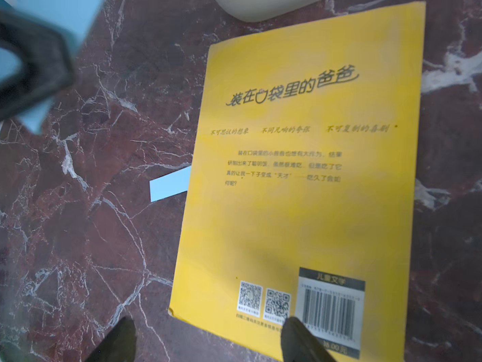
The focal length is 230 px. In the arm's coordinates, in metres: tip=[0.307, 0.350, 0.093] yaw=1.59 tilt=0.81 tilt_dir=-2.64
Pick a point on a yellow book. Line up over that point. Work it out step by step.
Yellow book: pixel (297, 227)
Where the gripper would land: (250, 302)
Gap right in the image ≈ 0.033 m
Gap up in the image ≈ 0.044 m
Image right, in the arm's axes = (cos(yaw), sin(yaw)) = (cos(1.59), sin(1.59)) = (-0.019, 1.000)
Image up, in the arm's axes = (-sin(yaw), cos(yaw)) = (-1.000, -0.019)
Move = gap right · image right + gap up · image up = 0.033 · (-0.019, 1.000) + 0.044 · (-1.000, -0.019) = (-0.045, 0.032) m
New position = tip + move = (0.307, 0.350) + (-0.045, 0.032) = (0.262, 0.382) m
Length of the move = √((-0.045)² + 0.032²) = 0.055 m
Already lined up (within 0.02 m)? 0.055 ≥ 0.02, so no
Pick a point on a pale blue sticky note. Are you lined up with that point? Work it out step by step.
Pale blue sticky note: pixel (170, 185)
Where the gripper would land: (250, 302)
Gap right in the image ≈ -0.074 m
Gap up in the image ≈ 0.086 m
Image right, in the arm's axes = (cos(yaw), sin(yaw)) = (cos(1.59), sin(1.59)) = (-0.019, 1.000)
Image up, in the arm's axes = (-sin(yaw), cos(yaw)) = (-1.000, -0.019)
Move = gap right · image right + gap up · image up = -0.074 · (-0.019, 1.000) + 0.086 · (-1.000, -0.019) = (-0.085, -0.076) m
New position = tip + move = (0.307, 0.350) + (-0.085, -0.076) = (0.222, 0.274) m
Length of the move = √((-0.085)² + (-0.076)²) = 0.114 m
Lined up (within 0.02 m)? 0.114 ≥ 0.02, so no
